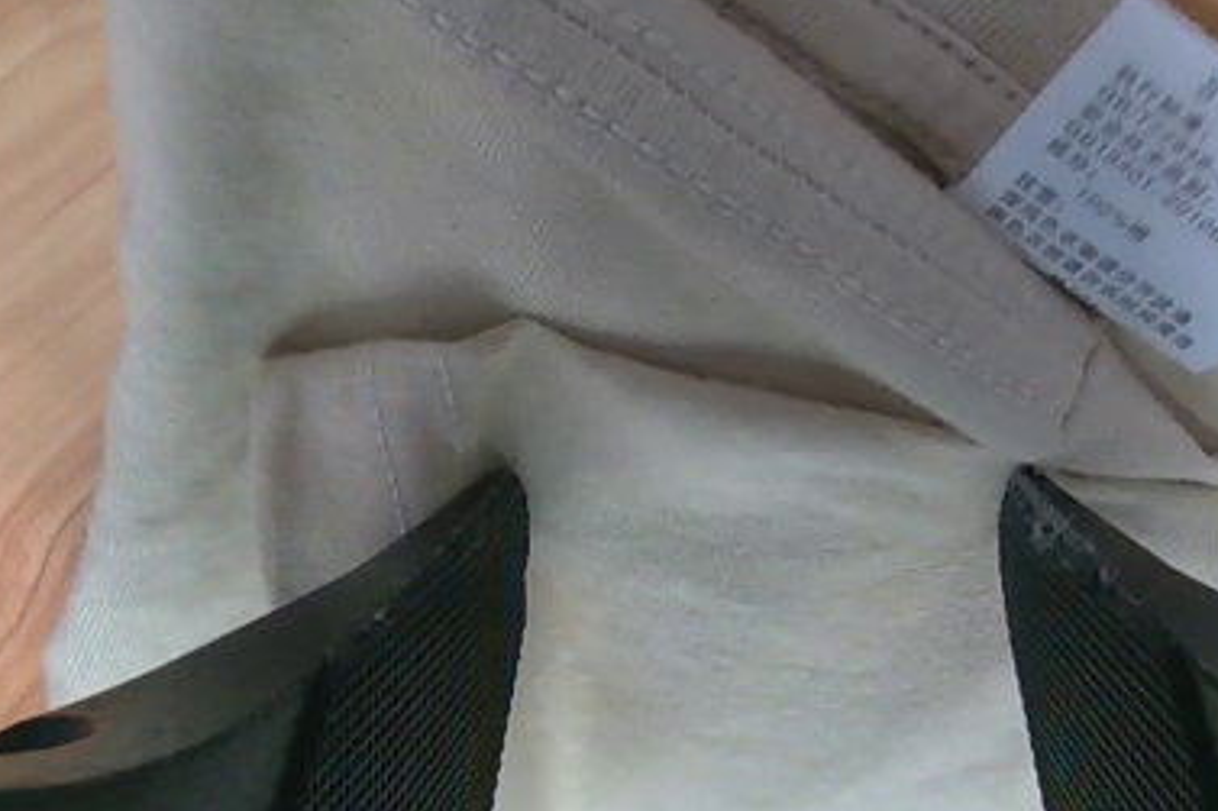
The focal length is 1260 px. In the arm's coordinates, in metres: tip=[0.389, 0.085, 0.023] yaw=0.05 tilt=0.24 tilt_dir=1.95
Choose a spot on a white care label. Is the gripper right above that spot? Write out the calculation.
White care label: pixel (1193, 192)
Spot straight below the gripper: (764, 514)
Offset right in the picture ≈ 0.041 m
Offset up in the picture ≈ 0.046 m
Picture right, in the arm's axes = (cos(yaw), sin(yaw)) = (cos(0.05), sin(0.05)) = (0.999, 0.050)
Picture up, in the arm's axes = (-sin(yaw), cos(yaw)) = (-0.050, 0.999)
Move = offset right * picture right + offset up * picture up = 0.041 * (0.999, 0.050) + 0.046 * (-0.050, 0.999) = (0.039, 0.048) m
Goal = tip + move = (0.389, 0.085) + (0.039, 0.048) = (0.428, 0.133) m
Distance to move = sqrt(0.039^2 + 0.048^2) = 0.062 m
Lined up (within 0.02 m)? 0.062 >= 0.02, so no
